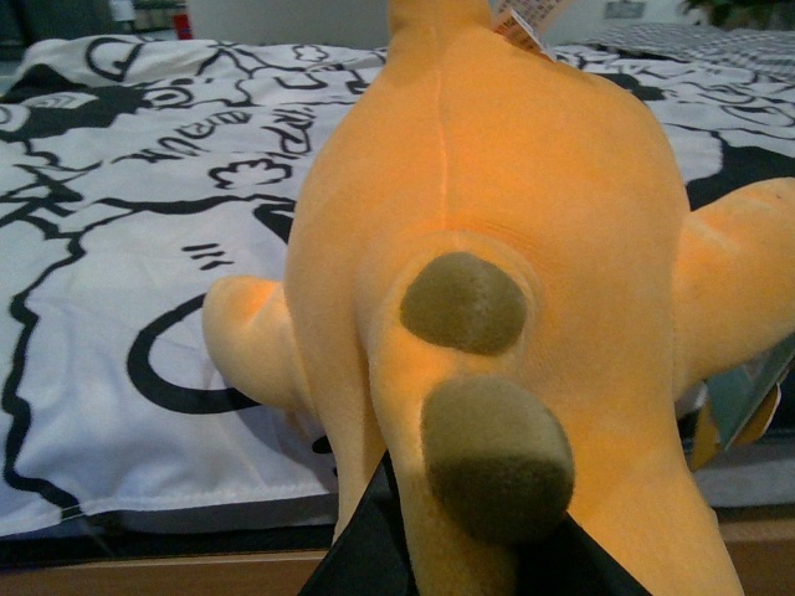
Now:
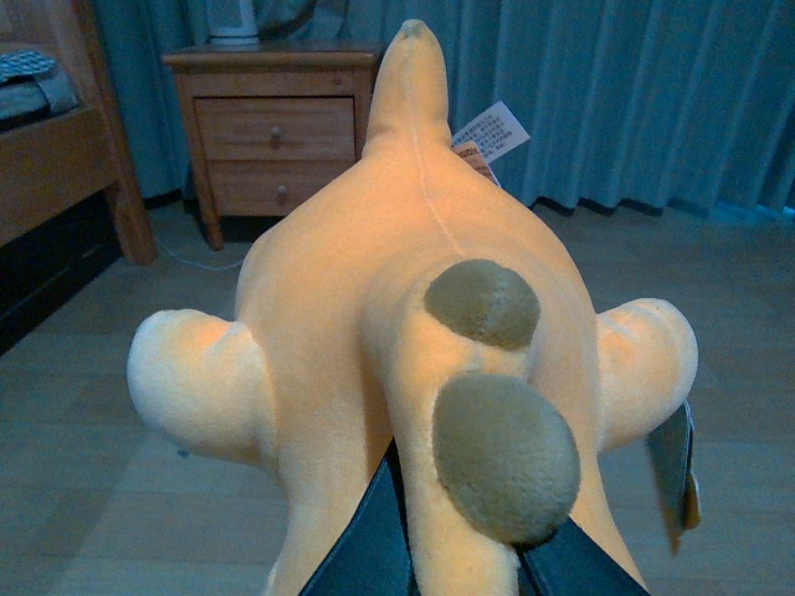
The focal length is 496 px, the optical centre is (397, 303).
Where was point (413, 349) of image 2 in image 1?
moved
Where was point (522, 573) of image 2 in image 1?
on the gripper
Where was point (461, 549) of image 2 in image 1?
moved
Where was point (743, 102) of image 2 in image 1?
hidden
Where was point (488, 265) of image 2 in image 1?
moved
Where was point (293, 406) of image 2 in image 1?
moved
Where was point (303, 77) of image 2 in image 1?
hidden
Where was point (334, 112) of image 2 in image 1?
hidden
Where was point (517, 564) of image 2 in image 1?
on the gripper
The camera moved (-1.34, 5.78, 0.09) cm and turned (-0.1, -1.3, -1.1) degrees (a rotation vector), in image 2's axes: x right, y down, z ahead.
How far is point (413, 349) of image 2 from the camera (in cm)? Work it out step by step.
In image 1: it moved, so can't triangulate
Estimated depth ≈ 7.4 cm
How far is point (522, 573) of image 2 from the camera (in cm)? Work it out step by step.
In image 1: it moves with the camera, so can't triangulate
Estimated depth ≈ 6.2 cm
